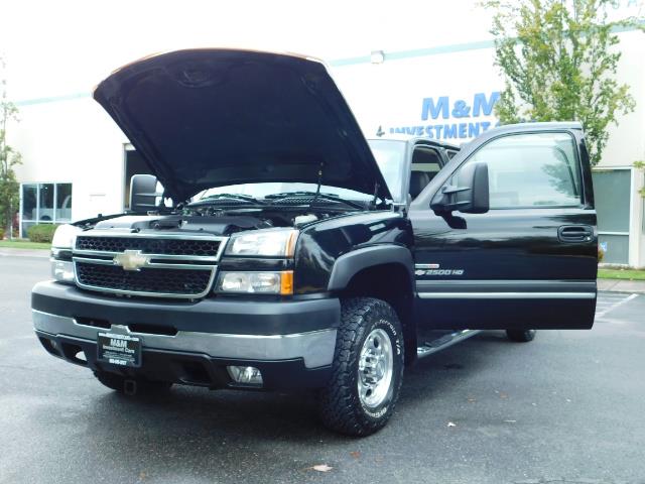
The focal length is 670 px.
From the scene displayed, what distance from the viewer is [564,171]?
5.00 meters

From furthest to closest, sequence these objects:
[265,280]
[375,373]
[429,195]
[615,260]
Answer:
[615,260] > [429,195] > [375,373] > [265,280]

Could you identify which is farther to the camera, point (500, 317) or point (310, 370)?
point (500, 317)

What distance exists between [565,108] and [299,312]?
47.5 ft

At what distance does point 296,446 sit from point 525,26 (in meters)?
15.3

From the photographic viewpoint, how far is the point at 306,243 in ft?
11.3

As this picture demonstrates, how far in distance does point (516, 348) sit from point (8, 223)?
29537 millimetres

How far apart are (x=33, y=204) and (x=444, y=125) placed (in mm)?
20295

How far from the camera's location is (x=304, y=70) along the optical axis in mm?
3738

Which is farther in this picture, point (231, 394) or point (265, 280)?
point (231, 394)

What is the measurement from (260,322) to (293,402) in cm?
163

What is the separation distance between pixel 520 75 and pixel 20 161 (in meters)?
23.6

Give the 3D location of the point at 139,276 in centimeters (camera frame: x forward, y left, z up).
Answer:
(360, 98, -19)

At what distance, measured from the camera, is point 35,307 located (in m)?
3.97

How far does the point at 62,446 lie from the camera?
12.4 ft

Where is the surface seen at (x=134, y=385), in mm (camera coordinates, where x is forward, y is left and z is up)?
(3951, 1110, -848)

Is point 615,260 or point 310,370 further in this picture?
point 615,260

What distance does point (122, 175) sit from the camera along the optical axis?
28.5 m

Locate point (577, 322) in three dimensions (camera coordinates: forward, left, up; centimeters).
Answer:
(473, -181, -57)

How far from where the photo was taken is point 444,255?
15.5 ft

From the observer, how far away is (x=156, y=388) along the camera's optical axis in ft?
15.8

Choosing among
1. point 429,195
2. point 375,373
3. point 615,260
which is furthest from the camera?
point 615,260

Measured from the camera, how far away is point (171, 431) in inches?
160
